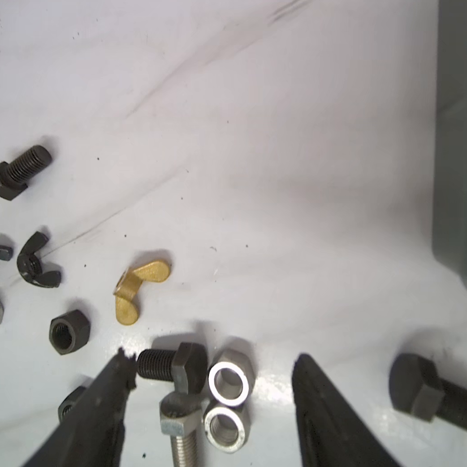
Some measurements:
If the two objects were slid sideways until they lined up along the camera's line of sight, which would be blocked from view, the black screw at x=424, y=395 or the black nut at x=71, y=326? the black nut
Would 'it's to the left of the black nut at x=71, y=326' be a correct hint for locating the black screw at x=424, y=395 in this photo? no
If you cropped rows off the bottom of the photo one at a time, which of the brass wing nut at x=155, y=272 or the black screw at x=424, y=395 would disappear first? the black screw
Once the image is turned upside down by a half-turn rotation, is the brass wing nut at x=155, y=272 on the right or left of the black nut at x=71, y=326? left
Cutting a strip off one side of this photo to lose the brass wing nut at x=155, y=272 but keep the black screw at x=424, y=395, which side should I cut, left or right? left
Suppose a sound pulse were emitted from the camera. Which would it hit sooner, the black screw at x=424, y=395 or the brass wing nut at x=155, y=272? the black screw
